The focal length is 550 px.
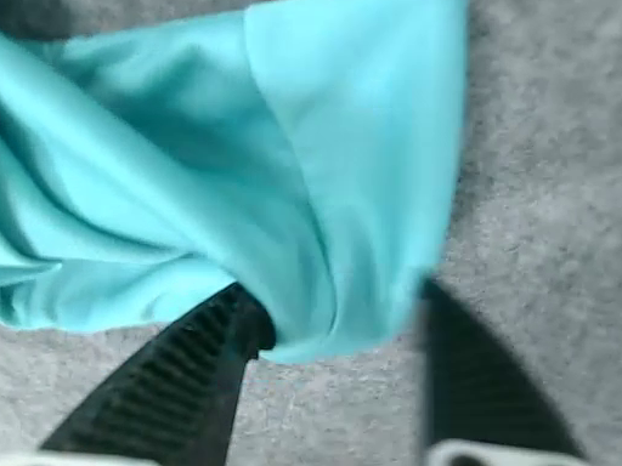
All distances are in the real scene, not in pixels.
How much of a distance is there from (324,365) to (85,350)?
3.52 inches

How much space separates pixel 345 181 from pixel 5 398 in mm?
180

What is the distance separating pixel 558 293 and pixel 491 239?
0.099 ft

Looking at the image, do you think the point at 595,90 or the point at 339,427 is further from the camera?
the point at 339,427

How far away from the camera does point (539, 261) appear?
0.17 m

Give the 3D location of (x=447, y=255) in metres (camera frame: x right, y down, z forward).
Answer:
(0.041, 0.007, 0.167)

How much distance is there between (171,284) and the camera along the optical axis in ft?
0.50

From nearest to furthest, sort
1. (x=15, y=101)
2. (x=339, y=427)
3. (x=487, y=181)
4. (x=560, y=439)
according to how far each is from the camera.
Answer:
(x=560, y=439) < (x=15, y=101) < (x=487, y=181) < (x=339, y=427)

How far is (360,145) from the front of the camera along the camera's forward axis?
0.442 ft

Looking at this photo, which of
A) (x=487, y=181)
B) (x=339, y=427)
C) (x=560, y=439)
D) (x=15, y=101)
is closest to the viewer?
(x=560, y=439)

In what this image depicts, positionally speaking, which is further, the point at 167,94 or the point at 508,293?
the point at 508,293

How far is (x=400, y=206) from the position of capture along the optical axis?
5.45 inches

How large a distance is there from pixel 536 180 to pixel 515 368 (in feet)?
0.22

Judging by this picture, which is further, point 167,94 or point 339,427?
point 339,427

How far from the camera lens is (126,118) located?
0.14 metres

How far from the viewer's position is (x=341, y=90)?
12.9 cm

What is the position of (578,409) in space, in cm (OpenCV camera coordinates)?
(9.6, 6.3, 20.1)

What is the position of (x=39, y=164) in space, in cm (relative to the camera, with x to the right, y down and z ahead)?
(-6.6, -1.7, 13.4)

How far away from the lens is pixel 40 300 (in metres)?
0.17

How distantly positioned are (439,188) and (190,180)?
0.06 metres

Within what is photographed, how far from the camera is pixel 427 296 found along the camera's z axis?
0.13 metres

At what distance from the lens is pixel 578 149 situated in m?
0.14
